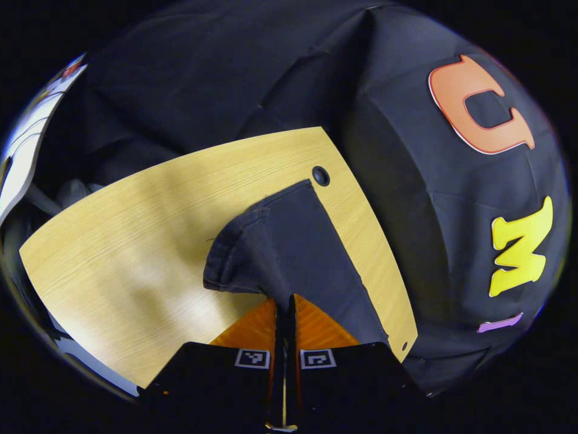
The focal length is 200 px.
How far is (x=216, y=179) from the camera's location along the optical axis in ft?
0.911

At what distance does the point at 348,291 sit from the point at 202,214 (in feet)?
1.082

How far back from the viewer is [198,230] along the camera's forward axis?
0.240 meters

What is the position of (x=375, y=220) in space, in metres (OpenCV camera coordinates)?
(0.260, 0.010, 0.537)

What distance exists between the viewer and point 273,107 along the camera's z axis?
0.577 meters

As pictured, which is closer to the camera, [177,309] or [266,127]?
[177,309]

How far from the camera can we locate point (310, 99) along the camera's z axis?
0.497 meters

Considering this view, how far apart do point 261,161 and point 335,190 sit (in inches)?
7.91

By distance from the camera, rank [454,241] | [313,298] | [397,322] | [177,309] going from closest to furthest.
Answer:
[177,309]
[313,298]
[454,241]
[397,322]

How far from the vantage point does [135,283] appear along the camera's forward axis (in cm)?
16.7

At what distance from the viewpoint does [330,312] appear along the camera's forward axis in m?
0.319

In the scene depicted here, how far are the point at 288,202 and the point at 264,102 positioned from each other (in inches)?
18.70

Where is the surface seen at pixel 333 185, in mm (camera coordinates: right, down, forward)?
(107, -88, 453)

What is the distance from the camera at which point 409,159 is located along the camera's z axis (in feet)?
1.316

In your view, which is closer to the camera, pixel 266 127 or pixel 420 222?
pixel 420 222

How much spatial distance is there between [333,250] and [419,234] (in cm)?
32.3

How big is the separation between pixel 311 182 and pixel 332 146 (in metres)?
0.215

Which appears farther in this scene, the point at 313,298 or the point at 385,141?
the point at 385,141

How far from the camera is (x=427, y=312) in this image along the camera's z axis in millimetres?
571

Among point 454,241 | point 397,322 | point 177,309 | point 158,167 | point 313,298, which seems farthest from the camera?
point 397,322

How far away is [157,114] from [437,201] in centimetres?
92.9

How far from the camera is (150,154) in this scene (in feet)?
2.109

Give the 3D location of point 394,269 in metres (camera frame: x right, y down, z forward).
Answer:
(0.344, 0.193, 0.537)
